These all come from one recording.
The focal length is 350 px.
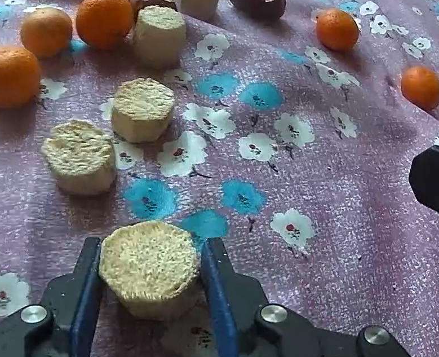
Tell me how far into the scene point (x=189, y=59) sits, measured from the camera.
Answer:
0.202 m.
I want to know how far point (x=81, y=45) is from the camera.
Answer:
0.192 m.
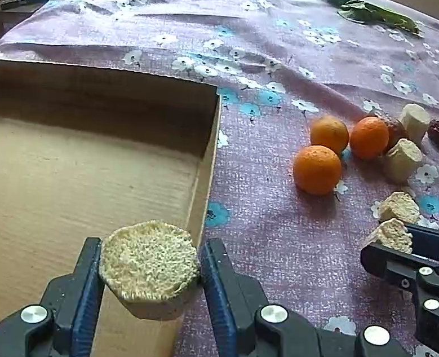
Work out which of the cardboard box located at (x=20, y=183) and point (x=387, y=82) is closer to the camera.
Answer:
The cardboard box located at (x=20, y=183).
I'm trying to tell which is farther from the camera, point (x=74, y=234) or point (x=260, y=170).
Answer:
Point (x=260, y=170).
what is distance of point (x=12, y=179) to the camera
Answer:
0.203 m.
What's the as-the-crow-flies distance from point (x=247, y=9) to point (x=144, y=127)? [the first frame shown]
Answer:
0.149 m.
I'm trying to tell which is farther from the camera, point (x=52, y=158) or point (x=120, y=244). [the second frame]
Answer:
Point (x=52, y=158).
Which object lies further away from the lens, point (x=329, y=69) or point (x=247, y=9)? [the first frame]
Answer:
Point (x=247, y=9).
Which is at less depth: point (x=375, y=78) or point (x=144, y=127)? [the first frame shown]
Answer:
Point (x=144, y=127).
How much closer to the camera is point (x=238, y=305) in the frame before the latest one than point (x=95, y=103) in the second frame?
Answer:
0.176 m.
